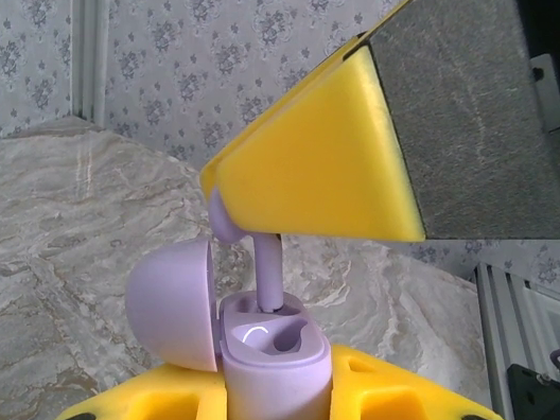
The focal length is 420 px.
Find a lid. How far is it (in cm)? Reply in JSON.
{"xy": [172, 316], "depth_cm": 7.1}
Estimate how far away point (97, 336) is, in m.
0.369
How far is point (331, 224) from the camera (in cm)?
6.5
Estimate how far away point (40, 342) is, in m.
0.350
